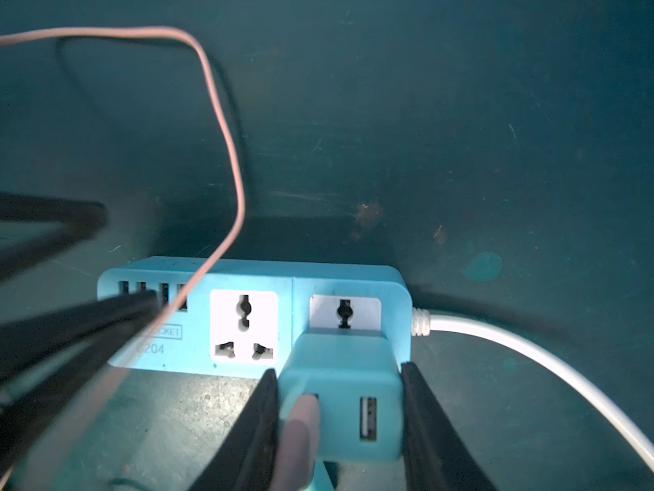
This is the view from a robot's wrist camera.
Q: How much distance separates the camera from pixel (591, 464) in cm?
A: 15.8 cm.
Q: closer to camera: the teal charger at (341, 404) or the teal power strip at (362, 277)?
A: The teal charger.
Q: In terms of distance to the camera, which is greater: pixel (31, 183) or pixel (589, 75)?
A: Pixel (31, 183).
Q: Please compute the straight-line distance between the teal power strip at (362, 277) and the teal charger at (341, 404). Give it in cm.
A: 6.1 cm.
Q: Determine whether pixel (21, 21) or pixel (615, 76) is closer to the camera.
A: Pixel (615, 76).
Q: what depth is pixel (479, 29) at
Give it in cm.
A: 14.0 cm.
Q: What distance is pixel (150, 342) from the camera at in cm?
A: 14.3 cm.
